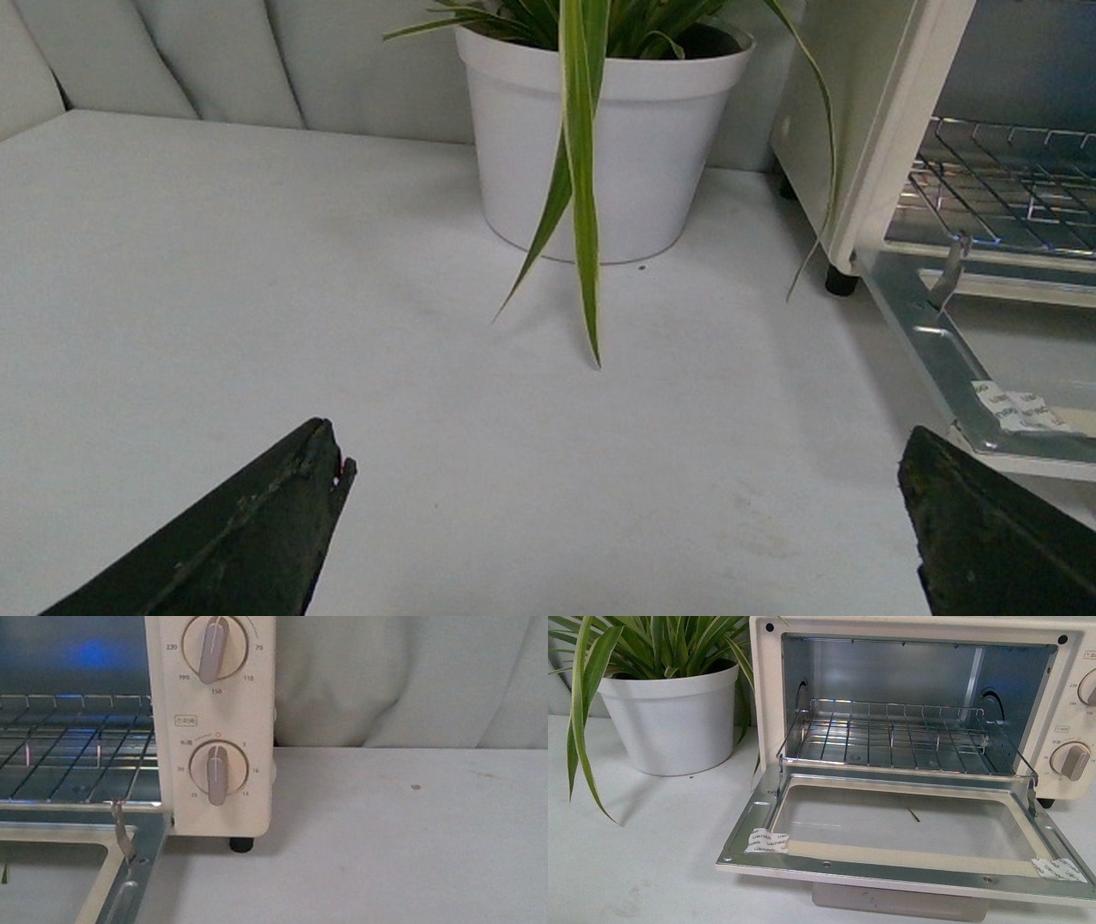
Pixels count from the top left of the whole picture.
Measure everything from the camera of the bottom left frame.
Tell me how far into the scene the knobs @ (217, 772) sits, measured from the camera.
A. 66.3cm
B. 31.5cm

B

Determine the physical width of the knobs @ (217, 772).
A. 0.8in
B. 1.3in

B

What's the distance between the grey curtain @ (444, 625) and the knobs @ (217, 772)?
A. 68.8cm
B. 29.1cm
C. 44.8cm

B

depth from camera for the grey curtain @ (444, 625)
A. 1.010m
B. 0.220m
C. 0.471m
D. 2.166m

C

